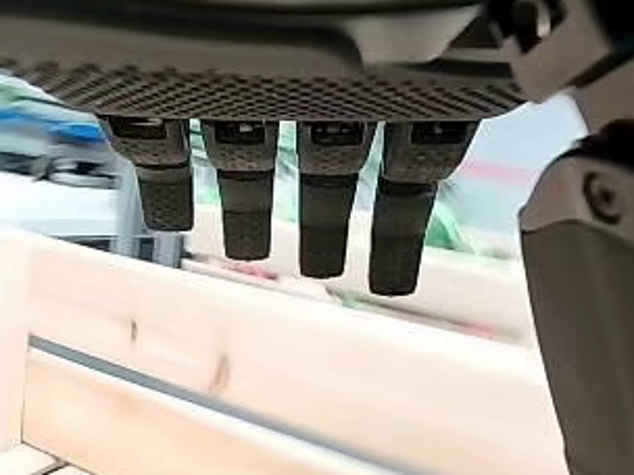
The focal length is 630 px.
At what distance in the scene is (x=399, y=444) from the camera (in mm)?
289

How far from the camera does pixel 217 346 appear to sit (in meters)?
0.342

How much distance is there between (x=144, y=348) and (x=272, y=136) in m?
0.262

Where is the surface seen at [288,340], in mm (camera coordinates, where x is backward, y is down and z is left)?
(-320, 53, 14)

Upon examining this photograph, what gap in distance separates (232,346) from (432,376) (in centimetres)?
11.1

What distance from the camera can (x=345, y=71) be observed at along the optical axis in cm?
6.8

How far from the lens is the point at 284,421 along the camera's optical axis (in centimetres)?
32.0

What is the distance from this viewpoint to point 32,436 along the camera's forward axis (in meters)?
0.399

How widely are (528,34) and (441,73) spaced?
0.038ft

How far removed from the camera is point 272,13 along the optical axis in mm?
58

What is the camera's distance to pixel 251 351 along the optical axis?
0.331m

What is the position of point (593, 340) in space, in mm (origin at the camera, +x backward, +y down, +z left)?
(-75, 12, -32)

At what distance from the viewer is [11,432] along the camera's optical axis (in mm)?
387

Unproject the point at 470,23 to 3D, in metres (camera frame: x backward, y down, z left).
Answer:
(-0.064, -0.020, -0.014)

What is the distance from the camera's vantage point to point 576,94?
68mm

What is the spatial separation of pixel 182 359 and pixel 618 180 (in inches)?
12.48
